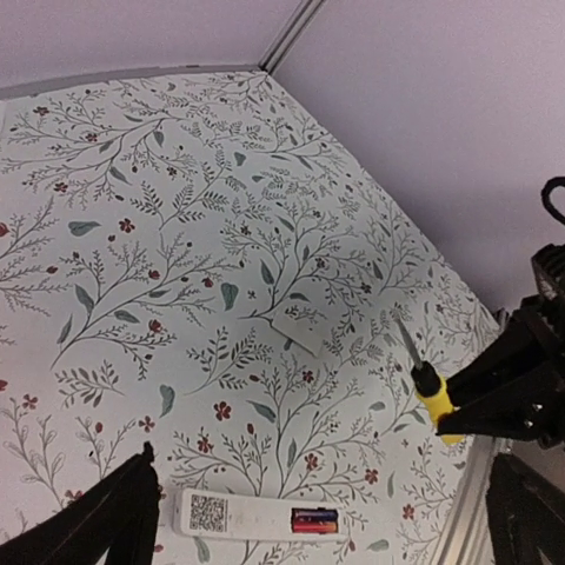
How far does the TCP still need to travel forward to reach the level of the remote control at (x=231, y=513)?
I'd say 0.094 meters.
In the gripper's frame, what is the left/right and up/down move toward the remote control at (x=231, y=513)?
Go 0.067 meters to the left and 0.179 meters down.
